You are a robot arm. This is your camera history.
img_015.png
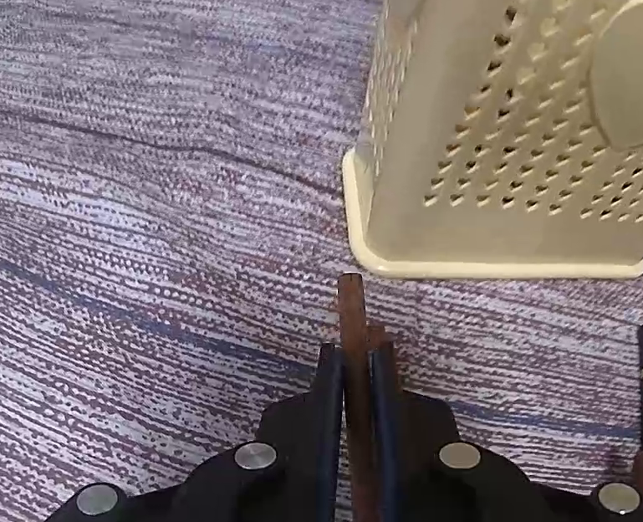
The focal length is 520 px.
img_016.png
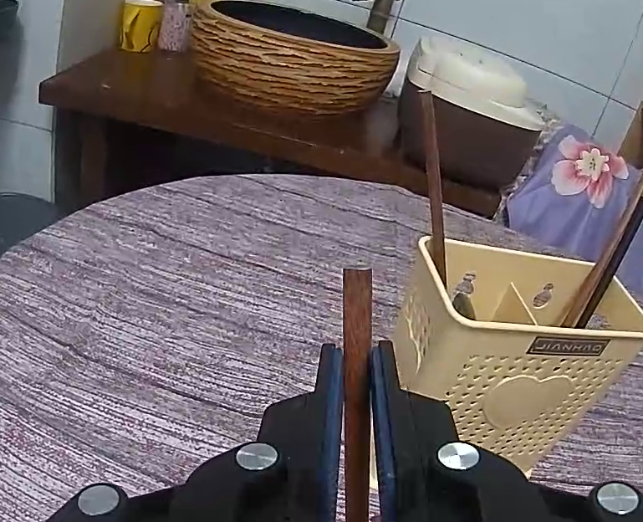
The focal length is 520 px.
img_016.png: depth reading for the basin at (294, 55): 72.8 cm.
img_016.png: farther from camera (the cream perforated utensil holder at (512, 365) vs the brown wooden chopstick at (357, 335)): The cream perforated utensil holder.
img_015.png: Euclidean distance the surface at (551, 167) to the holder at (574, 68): 3.9 cm.
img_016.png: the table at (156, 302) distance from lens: 40.3 cm.
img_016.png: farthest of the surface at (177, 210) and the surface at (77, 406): The surface at (177, 210).
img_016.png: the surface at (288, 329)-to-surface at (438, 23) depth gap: 66.1 cm.
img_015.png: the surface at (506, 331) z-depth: 16.9 cm.
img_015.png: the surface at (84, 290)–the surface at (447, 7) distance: 13.8 cm.
